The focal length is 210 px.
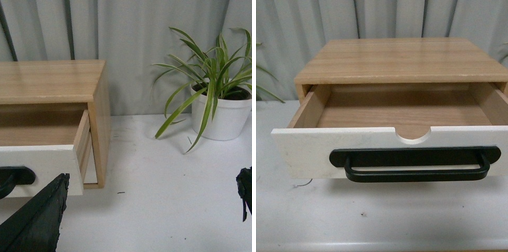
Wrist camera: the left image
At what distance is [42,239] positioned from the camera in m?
0.077

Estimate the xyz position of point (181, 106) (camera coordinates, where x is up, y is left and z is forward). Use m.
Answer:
(0.049, -0.139, 0.523)

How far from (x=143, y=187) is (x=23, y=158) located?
0.874ft

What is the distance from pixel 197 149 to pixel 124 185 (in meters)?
0.226

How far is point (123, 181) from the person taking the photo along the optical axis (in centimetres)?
45.0

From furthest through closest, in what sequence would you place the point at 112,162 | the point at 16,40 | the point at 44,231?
the point at 16,40, the point at 112,162, the point at 44,231

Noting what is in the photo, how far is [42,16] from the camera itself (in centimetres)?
52.6

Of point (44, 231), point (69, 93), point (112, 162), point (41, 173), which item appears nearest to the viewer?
point (44, 231)

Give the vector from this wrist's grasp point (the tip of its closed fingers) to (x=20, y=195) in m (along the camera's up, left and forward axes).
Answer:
(-0.066, 0.144, 0.167)

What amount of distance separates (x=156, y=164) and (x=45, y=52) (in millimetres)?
433

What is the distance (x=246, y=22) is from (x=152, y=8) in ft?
0.826

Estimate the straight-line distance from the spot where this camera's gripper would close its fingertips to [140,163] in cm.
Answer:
40.7

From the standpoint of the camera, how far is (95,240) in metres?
0.339

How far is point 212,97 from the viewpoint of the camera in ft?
1.643

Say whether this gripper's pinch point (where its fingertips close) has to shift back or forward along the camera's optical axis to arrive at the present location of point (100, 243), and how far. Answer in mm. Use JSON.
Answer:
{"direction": "forward", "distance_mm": 234}

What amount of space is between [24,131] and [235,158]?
1.563 feet

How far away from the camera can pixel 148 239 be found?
1.108 ft

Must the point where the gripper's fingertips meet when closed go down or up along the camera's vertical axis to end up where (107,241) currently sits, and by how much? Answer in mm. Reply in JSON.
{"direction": "down", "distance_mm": 165}

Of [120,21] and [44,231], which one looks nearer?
[44,231]

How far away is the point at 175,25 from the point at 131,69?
16.7 centimetres

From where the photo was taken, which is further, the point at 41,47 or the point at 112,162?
the point at 41,47

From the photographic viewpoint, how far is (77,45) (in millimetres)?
572

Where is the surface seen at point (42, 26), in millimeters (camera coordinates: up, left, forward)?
(257, 216, 540)

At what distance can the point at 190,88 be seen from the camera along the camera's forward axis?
573 millimetres

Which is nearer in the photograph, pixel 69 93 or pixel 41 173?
pixel 41 173

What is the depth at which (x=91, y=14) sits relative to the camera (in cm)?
53.3

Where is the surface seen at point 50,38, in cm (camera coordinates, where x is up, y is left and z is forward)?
(23.2, 20.0, 55.6)
